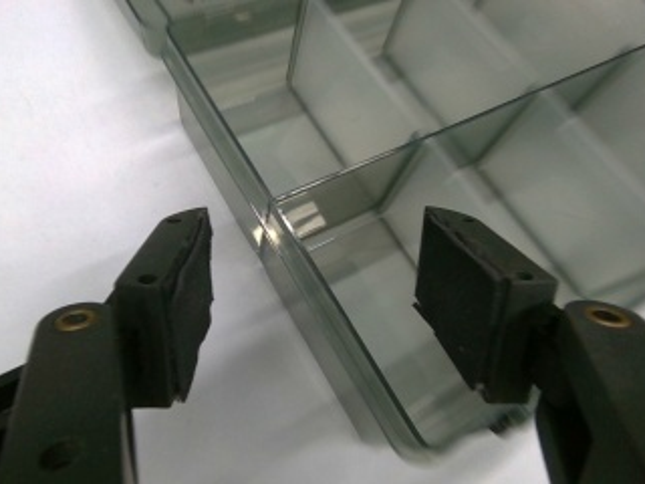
What's the distance from my viewpoint to the point at column 537, row 55? [mm]
~189 mm
Distance from the point at column 537, row 55 to the point at column 551, row 378? [mm]
~161 mm
Work out whether the point at column 130, row 297 or the point at column 390, row 27 is the more distant one.
the point at column 390, row 27
Estimate depth: the point at column 29, row 97. [mm]
~148 mm
Depth reading at the point at column 248, row 293? [mm]
~136 mm
Looking at this photo, is the point at column 591, row 174 or the point at column 551, row 378 farther from where the picture was taken?
the point at column 591, row 174
Give the 3D distance separating the point at column 29, row 97 and the point at column 390, row 27. [mm]
~141 mm
